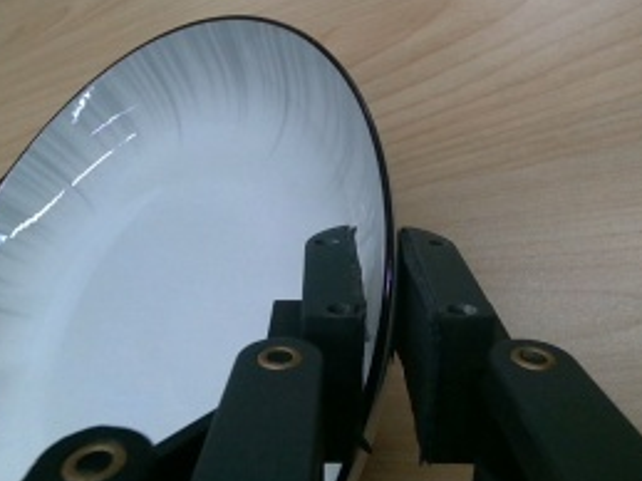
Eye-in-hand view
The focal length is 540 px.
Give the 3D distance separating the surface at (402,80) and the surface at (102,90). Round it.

~0.11 m

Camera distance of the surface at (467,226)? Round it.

~0.16 m

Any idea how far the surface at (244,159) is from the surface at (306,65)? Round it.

~0.04 m

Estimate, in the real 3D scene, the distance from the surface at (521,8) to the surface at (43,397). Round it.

~0.22 m

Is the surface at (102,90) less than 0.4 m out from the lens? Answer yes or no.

yes

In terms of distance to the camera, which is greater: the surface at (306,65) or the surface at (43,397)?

the surface at (43,397)

